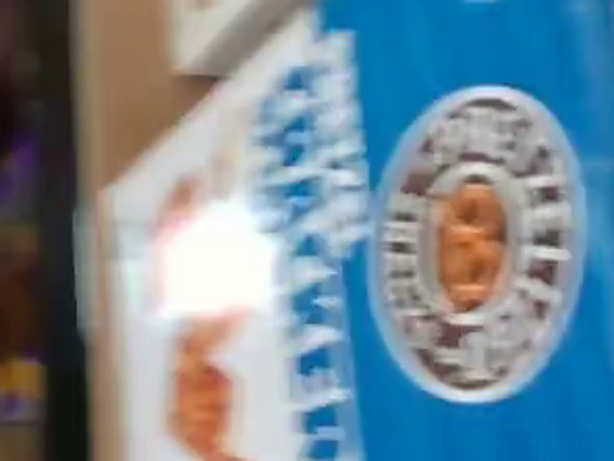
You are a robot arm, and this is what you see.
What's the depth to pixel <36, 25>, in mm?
460 millimeters.

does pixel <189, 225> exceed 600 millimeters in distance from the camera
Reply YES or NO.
NO.

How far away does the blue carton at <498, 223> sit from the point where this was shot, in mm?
223 millimeters.

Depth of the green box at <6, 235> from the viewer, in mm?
I can't answer that: there isn't a green box in the photo.

